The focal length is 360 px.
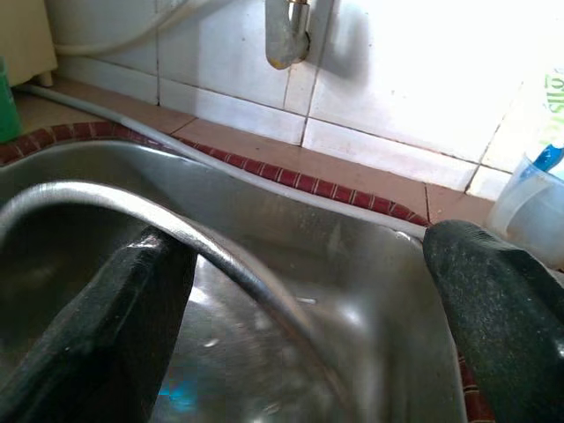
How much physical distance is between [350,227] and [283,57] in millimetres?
166

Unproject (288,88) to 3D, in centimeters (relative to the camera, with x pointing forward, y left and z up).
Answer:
(39.2, -0.8, 13.1)

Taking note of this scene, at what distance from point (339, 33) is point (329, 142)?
0.113m

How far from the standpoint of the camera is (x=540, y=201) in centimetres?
27.4

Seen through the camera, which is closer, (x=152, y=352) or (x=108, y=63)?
(x=152, y=352)

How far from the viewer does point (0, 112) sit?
0.308 meters

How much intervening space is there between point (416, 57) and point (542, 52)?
10.5 cm

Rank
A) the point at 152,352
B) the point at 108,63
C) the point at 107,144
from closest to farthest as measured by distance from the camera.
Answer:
the point at 152,352 → the point at 107,144 → the point at 108,63

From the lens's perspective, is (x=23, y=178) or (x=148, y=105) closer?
(x=23, y=178)

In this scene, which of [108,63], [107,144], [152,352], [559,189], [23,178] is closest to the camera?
[152,352]

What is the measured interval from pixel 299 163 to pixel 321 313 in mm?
167

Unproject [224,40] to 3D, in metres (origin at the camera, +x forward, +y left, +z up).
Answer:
(0.385, 0.062, 0.181)

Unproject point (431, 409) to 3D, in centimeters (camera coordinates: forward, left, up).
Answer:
(23.2, -9.8, -13.3)

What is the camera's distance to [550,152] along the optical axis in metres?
0.268

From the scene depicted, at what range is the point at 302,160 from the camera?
39.2 cm

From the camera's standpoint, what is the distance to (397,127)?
38.0 centimetres

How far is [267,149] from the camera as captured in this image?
1.309 feet

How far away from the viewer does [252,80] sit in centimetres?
39.8

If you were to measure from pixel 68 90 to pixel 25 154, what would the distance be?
0.142 m

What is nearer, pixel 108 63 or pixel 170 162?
pixel 170 162

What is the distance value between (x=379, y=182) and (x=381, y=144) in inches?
1.84

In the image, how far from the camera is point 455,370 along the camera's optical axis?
22.2 centimetres

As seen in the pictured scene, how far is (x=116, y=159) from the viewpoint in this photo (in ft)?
1.230
